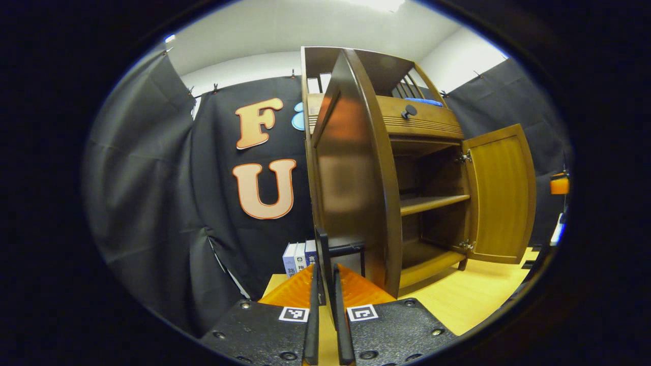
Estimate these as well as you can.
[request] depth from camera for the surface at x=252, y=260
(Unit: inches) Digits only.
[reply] 30.4
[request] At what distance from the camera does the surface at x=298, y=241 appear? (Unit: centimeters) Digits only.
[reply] 78.1
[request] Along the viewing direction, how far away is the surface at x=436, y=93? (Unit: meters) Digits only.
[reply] 0.473
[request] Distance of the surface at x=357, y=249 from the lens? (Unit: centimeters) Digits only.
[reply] 13.4
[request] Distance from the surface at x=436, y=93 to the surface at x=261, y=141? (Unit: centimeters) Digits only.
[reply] 87.4
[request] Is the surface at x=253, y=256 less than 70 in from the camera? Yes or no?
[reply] Yes.
